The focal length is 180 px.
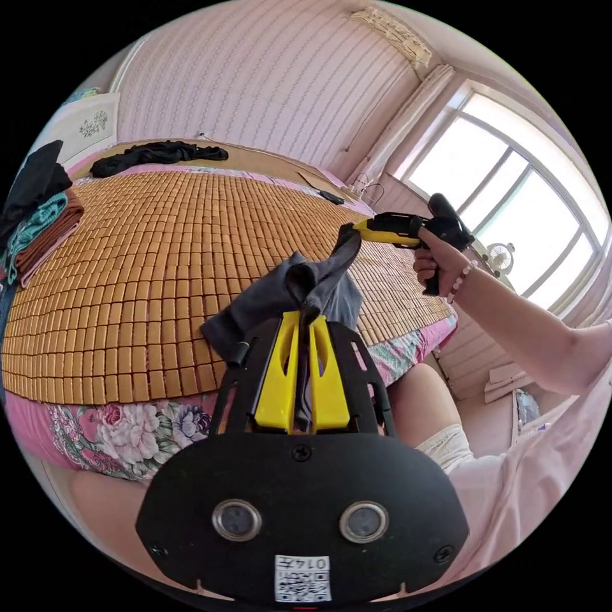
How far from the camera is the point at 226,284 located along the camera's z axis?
14.09 inches

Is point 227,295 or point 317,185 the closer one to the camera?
point 227,295

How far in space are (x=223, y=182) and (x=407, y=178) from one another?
2328mm

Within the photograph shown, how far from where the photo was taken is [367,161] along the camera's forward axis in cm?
178.9

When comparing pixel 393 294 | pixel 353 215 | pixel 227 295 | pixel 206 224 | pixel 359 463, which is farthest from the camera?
pixel 353 215

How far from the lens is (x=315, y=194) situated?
1.04m

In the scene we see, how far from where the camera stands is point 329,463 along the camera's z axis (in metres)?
0.04

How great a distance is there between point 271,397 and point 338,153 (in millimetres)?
2662

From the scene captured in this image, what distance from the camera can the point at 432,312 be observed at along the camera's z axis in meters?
0.79

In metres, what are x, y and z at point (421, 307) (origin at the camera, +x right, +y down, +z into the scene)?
(0.531, -0.021, 0.747)

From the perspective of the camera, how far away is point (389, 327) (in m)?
0.53

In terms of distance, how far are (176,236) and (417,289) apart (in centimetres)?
103.3

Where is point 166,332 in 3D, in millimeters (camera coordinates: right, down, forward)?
(-244, 35, 250)

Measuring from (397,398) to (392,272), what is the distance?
58.0 cm

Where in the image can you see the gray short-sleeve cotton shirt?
(280, 303)

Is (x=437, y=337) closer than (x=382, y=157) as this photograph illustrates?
Yes

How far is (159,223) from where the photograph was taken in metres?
0.35

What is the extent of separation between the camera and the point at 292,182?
1008 mm
